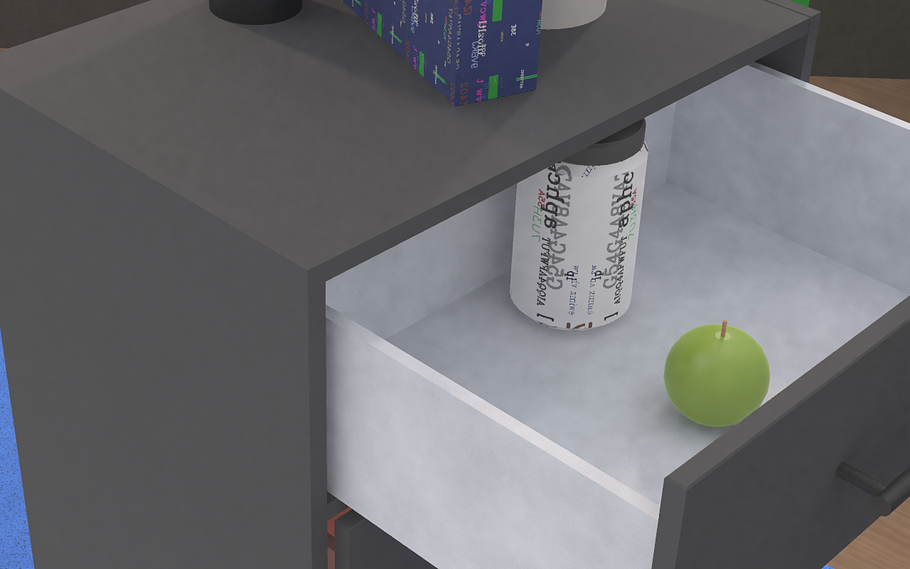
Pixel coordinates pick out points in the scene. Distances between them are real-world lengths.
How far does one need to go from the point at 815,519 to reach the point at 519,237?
28.2 cm

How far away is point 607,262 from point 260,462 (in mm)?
252

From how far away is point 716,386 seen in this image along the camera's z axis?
92.6 centimetres

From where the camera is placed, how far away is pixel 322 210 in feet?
2.781

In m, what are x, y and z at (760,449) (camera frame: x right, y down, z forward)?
(0.138, 0.074, 0.737)

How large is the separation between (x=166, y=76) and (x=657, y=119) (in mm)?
365

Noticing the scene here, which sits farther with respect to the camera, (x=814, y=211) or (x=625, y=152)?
(x=814, y=211)

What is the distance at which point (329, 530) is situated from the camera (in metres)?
1.106

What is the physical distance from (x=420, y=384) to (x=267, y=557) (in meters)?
0.195

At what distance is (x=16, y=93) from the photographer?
94.3 centimetres

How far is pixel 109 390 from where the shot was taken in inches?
39.29

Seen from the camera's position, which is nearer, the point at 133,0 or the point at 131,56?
the point at 131,56

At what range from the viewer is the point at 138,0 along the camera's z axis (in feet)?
12.938

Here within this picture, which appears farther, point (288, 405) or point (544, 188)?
point (544, 188)

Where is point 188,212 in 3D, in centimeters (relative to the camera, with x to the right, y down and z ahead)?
(-14.0, -3.8, 85.6)

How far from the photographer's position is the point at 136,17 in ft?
3.398

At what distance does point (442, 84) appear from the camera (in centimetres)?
95.7
